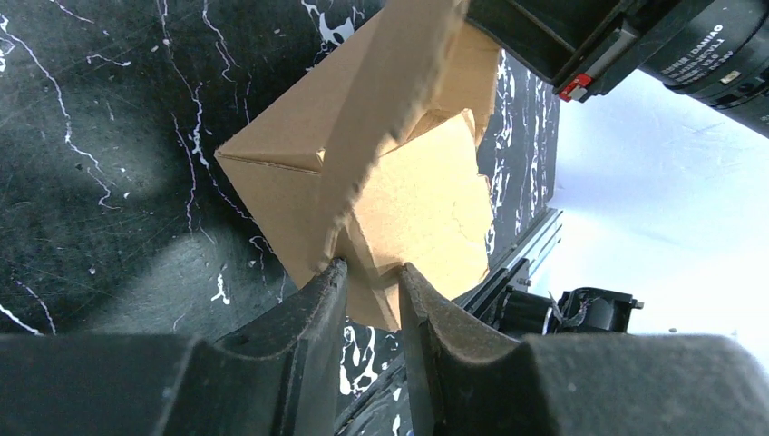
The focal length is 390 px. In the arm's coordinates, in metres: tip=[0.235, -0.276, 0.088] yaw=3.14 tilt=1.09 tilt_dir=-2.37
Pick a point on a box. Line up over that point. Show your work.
Box: pixel (351, 165)
Going straight down, the gripper lands at: (251, 239)
Gap right in the picture ≈ -0.024 m (measured in the arm's xy plane; from this camera angle, the point appears right of the landing spot)
Gap up in the picture ≈ 0.040 m
Picture right, in the arm's axes = (cos(yaw), sin(yaw)) = (cos(3.14), sin(3.14)) = (-1.000, 0.002)
Picture up, in the arm's axes = (-sin(yaw), cos(yaw)) = (-0.002, -1.000)
Move = gap right * picture right + gap up * picture up = -0.024 * (-1.000, 0.002) + 0.040 * (-0.002, -1.000) = (0.024, -0.040) m
Goal = tip + move = (0.235, -0.276) + (0.024, -0.040) = (0.259, -0.316) m
Distance to move = sqrt(0.024^2 + (-0.040)^2) = 0.047 m
Lined up before moving (within 0.02 m)? 0.047 >= 0.02, so no
